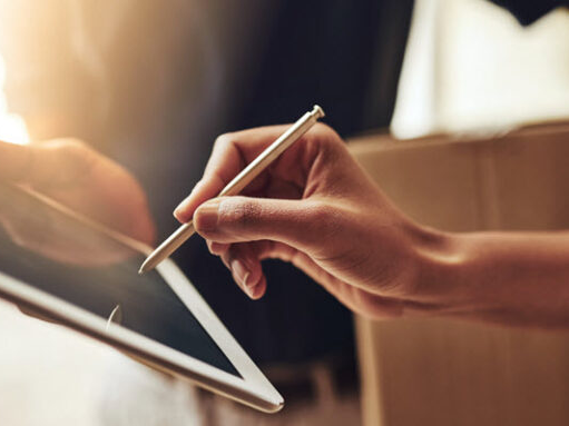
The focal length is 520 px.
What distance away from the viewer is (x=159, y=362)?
242mm

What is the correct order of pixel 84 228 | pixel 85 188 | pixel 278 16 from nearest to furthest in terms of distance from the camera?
pixel 84 228, pixel 85 188, pixel 278 16

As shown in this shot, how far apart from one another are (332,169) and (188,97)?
0.86 ft

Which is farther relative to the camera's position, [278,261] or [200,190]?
[278,261]

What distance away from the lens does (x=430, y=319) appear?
508 millimetres

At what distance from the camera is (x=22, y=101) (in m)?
0.57

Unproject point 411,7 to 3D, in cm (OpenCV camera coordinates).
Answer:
(16, -25, 63)

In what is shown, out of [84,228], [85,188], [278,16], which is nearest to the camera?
[84,228]

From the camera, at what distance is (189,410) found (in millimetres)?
599

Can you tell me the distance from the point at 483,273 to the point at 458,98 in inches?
33.5

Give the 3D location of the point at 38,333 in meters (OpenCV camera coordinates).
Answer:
(-0.51, 0.25, 1.15)

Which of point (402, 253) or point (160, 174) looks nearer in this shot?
point (402, 253)

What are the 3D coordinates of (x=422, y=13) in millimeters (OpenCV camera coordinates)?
(191, -276, 707)

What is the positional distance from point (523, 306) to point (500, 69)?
942 millimetres

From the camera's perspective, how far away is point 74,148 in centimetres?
50

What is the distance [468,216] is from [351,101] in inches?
8.0

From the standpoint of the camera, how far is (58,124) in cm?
59

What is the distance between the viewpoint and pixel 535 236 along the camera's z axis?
0.45 m

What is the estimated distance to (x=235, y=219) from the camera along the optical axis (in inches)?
11.8

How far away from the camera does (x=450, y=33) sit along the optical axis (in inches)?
44.8

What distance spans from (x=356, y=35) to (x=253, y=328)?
1.20 ft

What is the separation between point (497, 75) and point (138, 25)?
0.95 metres

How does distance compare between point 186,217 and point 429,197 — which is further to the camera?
point 429,197
